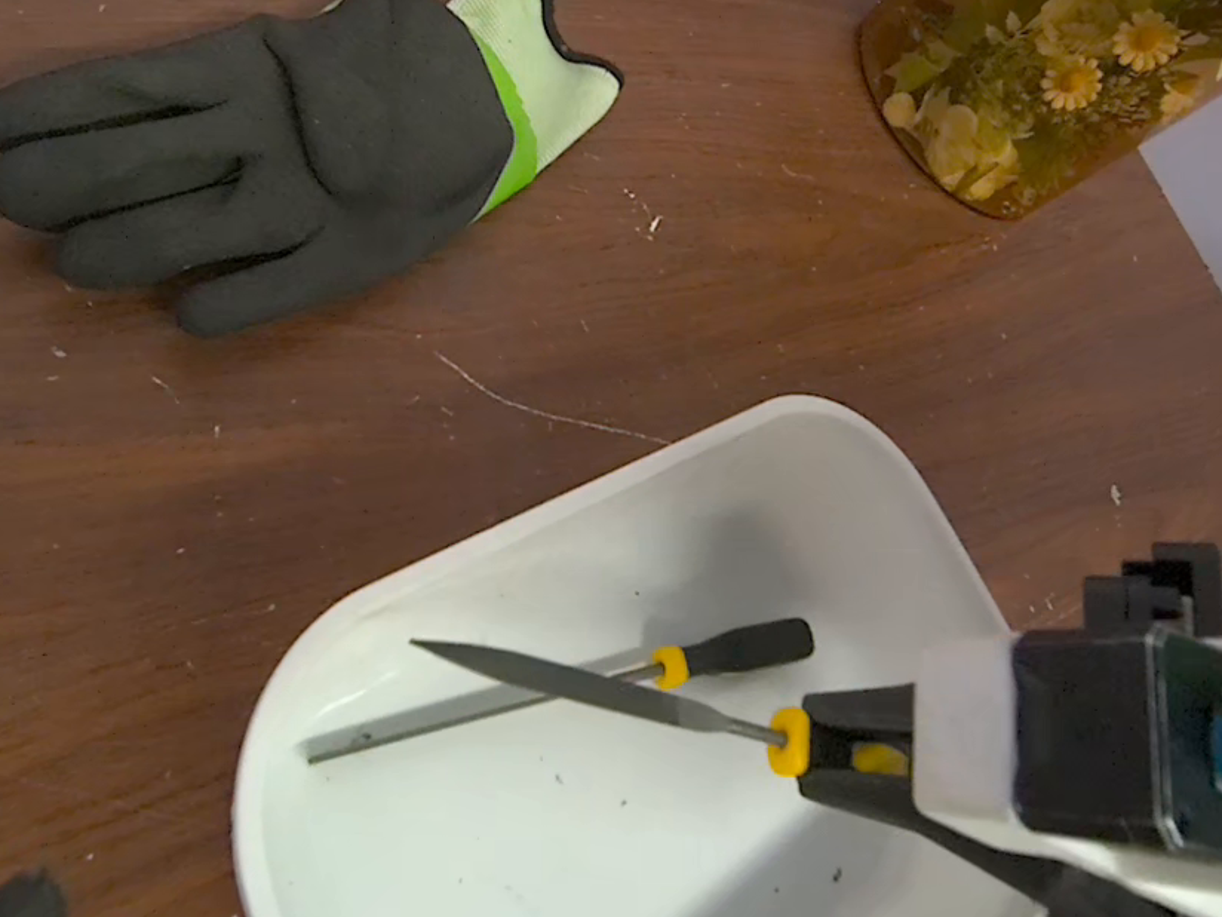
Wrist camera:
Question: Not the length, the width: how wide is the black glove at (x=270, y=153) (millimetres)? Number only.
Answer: 97

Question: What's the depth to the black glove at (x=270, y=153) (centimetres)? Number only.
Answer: 33.1

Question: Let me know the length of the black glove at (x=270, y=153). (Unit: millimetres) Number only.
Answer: 167

